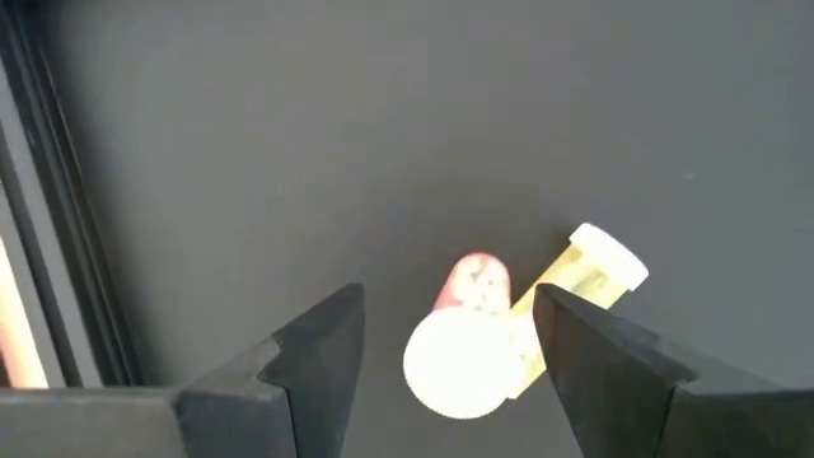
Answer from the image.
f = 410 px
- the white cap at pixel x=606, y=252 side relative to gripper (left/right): right
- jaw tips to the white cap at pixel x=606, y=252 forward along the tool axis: 2.8 cm
